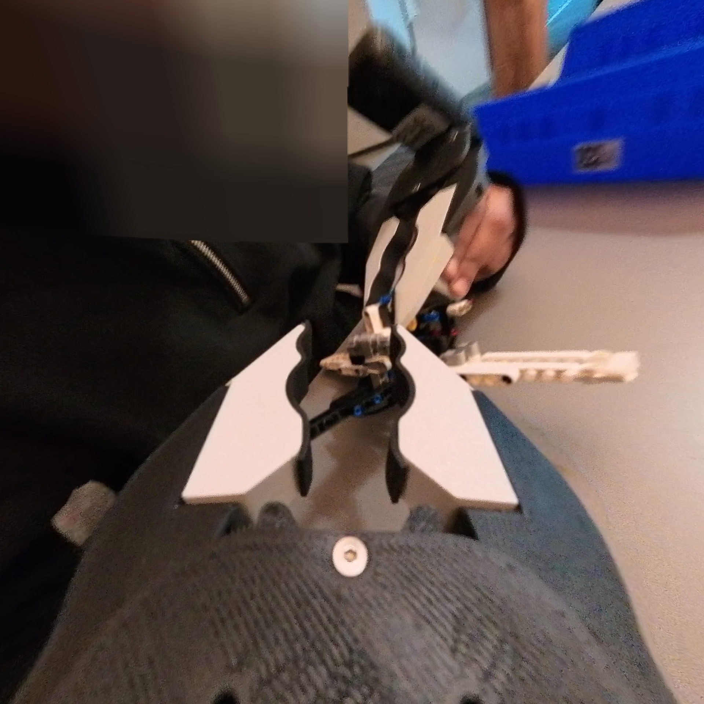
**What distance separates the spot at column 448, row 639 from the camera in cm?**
4.1

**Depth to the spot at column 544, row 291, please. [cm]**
25.4

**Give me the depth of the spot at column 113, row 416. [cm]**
21.8

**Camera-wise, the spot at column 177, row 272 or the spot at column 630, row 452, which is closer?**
spot at column 630, row 452

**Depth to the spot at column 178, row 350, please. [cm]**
24.0

